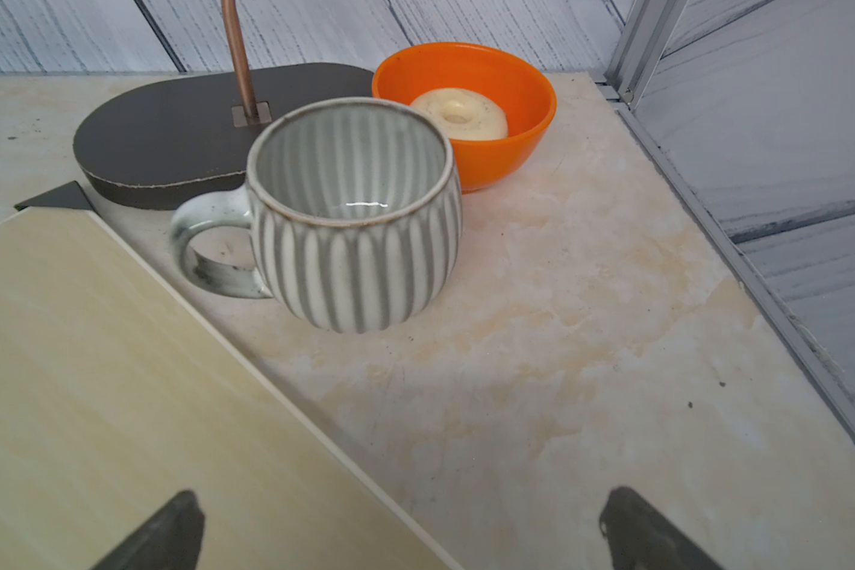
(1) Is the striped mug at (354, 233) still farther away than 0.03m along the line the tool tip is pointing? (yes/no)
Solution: Yes.
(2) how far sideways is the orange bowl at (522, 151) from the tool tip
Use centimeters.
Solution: To be in line with the orange bowl at (522, 151), the fingertips should slide 6.6cm to the right.
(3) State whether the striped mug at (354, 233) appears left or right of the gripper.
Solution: Relative to the end effector, the striped mug at (354, 233) falls on the left.
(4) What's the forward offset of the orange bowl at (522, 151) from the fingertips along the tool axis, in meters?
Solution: Looking down the gripper's axis, the fingertips are behind the orange bowl at (522, 151) by 0.181m.
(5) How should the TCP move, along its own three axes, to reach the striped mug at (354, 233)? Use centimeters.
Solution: The TCP reaches the striped mug at (354, 233) after a tool-frame translation of 2.0cm to the left, 3.3cm up and 6.9cm forward.
